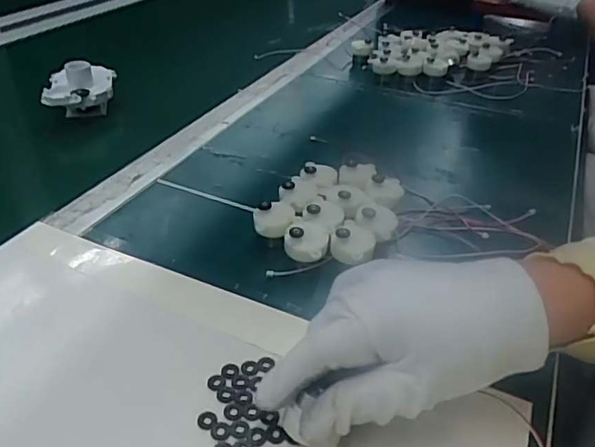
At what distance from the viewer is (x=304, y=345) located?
271 millimetres

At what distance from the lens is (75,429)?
0.279 metres

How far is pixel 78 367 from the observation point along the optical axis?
0.312 metres

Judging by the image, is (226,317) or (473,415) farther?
(226,317)

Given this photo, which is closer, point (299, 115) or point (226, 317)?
point (226, 317)

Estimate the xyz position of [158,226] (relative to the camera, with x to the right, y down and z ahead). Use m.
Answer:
(-0.114, 0.003, 0.428)

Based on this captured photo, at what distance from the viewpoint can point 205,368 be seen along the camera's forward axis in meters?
0.317

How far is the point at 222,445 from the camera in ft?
0.912

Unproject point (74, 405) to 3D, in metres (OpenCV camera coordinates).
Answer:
(-0.124, 0.101, 0.290)

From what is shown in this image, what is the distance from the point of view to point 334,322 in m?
0.267

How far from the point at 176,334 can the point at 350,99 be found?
0.418 metres

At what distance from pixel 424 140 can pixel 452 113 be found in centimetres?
8.5

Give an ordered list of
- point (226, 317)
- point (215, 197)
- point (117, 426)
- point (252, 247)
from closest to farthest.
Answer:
point (117, 426) < point (226, 317) < point (252, 247) < point (215, 197)

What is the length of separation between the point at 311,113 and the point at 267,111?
0.166 ft

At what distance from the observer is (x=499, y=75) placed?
722 millimetres

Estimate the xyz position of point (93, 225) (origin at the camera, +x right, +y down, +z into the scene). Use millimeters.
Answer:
(-165, 2, 423)

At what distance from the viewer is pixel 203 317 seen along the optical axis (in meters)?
0.354

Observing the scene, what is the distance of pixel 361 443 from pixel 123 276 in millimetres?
204

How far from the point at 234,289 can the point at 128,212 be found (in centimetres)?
13.3

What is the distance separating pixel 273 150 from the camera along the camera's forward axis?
53.3 centimetres

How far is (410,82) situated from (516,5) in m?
0.329

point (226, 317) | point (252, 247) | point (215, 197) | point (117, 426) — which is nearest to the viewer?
point (117, 426)

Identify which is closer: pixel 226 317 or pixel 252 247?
pixel 226 317
